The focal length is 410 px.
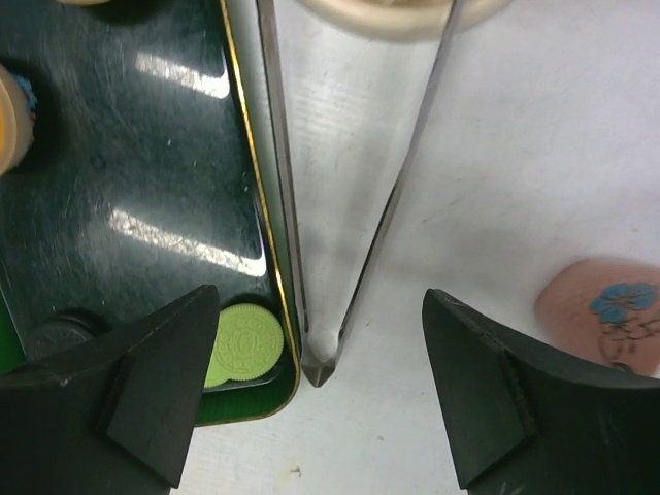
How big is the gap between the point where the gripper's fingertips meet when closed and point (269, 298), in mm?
94

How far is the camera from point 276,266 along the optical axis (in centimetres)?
23.1

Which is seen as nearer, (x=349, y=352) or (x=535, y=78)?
(x=535, y=78)

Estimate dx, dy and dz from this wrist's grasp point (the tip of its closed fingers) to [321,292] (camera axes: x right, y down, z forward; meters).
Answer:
(-0.001, 0.008, 0.090)

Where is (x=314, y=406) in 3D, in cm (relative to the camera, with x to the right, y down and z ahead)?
(-0.9, 10.2, 25.7)

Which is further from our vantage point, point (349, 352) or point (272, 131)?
point (349, 352)

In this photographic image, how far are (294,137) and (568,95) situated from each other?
0.147m

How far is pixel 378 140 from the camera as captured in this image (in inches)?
8.65

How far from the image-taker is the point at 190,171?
223mm

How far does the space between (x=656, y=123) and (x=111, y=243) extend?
30.7cm

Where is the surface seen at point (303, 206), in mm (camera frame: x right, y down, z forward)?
(-14, -22, 229)

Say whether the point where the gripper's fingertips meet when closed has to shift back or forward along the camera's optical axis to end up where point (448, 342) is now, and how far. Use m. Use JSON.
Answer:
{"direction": "back", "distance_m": 0.029}

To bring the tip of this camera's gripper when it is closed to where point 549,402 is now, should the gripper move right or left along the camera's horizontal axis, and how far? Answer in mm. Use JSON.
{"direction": "right", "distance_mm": 40}

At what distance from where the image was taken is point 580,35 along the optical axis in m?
0.206

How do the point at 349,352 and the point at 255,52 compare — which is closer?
the point at 255,52

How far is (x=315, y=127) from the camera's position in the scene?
21.9 centimetres

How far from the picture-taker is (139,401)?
0.286 feet

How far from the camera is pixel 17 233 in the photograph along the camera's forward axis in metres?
0.233

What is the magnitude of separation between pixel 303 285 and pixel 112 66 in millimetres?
156

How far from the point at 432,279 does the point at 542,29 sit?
0.143 metres

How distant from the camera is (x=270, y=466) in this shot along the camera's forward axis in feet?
0.880

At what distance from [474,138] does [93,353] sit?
0.663 ft

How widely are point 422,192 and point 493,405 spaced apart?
0.500ft

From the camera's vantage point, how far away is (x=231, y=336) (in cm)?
22.7

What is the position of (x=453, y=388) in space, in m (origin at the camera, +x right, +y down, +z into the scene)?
(0.036, 0.040, 0.115)
